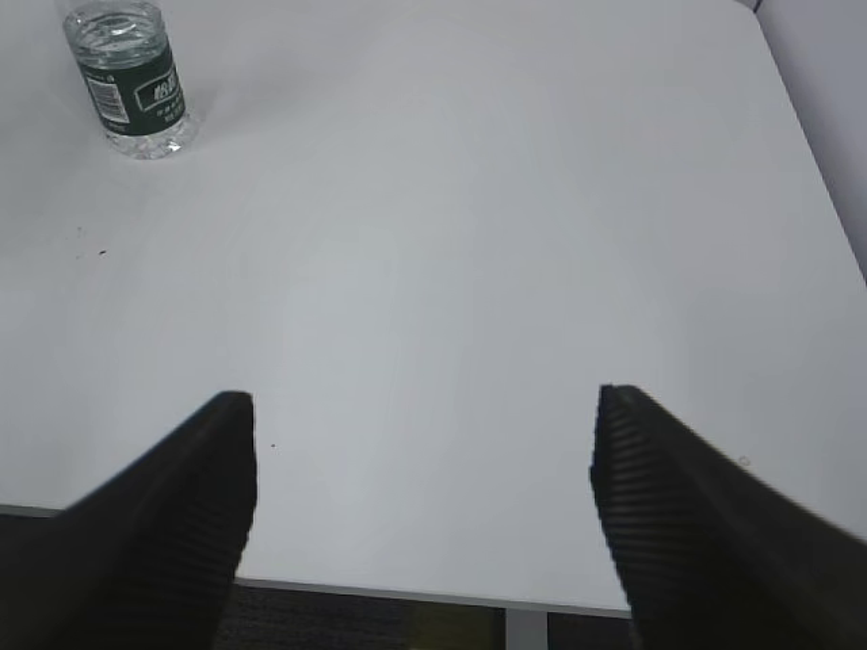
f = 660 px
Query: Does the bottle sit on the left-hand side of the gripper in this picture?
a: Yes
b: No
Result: a
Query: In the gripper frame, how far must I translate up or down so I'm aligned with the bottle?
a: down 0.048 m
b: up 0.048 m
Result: b
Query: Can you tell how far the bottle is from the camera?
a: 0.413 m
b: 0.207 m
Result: a
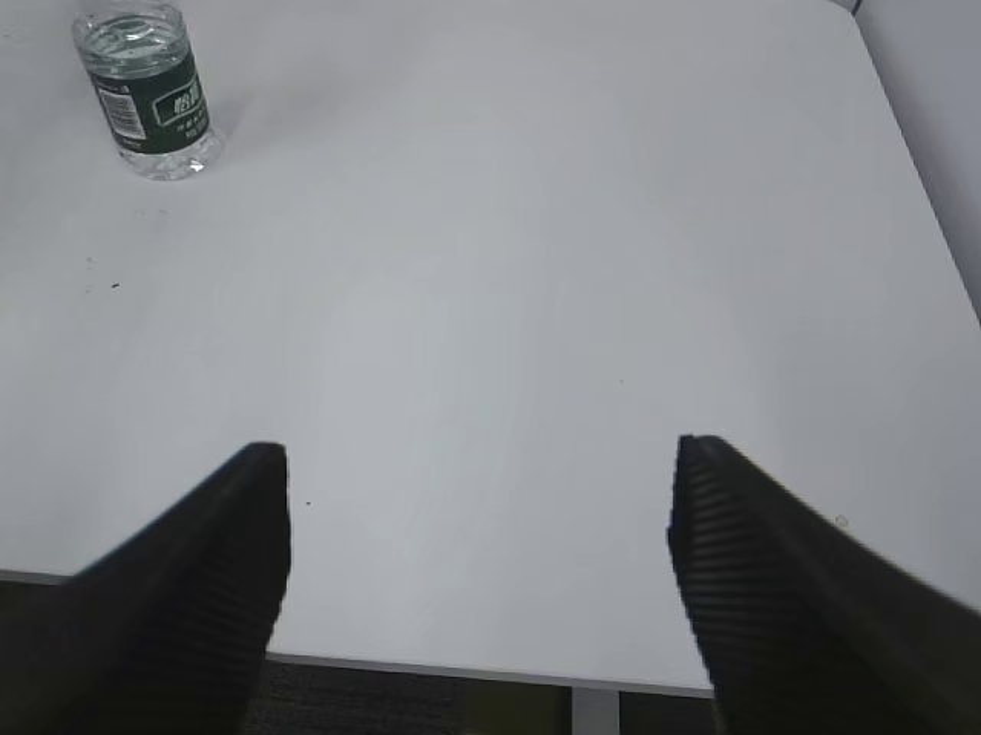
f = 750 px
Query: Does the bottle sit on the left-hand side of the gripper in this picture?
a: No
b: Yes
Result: b
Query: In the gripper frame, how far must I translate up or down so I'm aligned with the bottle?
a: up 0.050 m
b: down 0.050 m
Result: a
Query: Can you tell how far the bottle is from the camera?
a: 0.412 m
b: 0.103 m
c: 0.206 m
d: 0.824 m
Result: a
